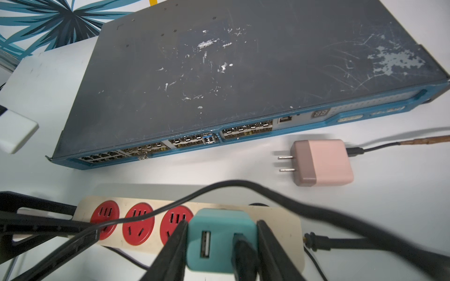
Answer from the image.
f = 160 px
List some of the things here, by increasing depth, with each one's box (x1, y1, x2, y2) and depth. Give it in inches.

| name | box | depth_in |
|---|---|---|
| white power strip | [73, 196, 305, 272] | 5.2 |
| pink charger | [278, 140, 354, 186] | 5.9 |

